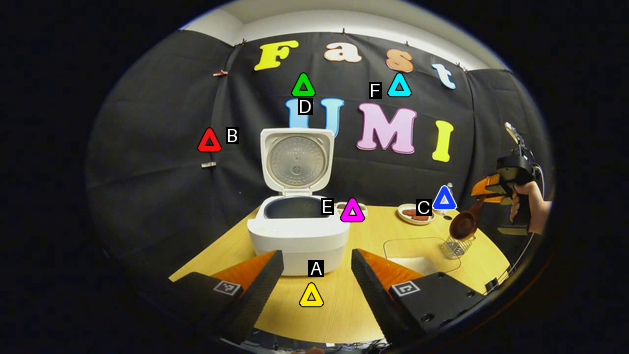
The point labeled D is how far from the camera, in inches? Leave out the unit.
30.2
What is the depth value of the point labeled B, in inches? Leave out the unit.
31.6
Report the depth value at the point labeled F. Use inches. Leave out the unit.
26.5
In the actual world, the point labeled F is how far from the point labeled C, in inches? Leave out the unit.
30.6
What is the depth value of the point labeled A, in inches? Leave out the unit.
11.0
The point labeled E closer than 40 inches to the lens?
Yes
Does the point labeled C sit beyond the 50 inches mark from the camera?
No
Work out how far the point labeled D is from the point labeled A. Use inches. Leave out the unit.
42.1
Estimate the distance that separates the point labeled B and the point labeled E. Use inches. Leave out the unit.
38.2
